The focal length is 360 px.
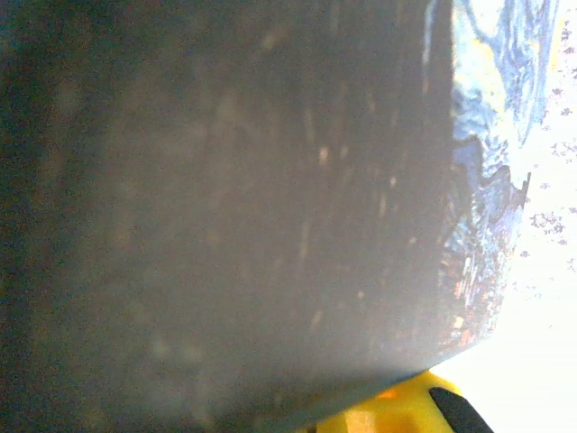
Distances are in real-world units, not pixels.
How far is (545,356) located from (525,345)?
0.033 meters

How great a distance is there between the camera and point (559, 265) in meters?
0.565

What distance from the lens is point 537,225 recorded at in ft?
1.886

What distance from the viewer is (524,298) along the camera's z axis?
0.591 meters

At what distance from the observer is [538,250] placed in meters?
0.577

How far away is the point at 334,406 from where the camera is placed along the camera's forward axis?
0.053m

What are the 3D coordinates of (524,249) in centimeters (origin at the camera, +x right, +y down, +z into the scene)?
(38.7, 5.4, 58.6)

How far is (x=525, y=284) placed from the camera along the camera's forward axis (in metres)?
0.589

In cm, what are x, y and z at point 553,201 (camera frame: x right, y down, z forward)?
(41.9, -2.5, 56.3)

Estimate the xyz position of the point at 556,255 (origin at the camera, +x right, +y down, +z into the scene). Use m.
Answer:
(0.427, 0.063, 0.566)

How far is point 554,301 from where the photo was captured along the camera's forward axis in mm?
571

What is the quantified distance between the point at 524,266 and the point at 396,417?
0.650 m

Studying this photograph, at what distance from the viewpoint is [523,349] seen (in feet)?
1.954

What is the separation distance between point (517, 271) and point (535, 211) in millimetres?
104

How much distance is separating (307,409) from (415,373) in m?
0.028

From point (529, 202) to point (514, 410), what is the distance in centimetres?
36.1

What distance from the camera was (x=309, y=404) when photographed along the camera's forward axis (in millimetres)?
49
